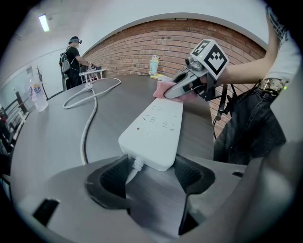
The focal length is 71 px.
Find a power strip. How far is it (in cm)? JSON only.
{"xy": [154, 130], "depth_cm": 11.6}
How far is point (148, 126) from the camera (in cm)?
12.1
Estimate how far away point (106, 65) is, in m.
1.23
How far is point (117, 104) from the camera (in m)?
0.22
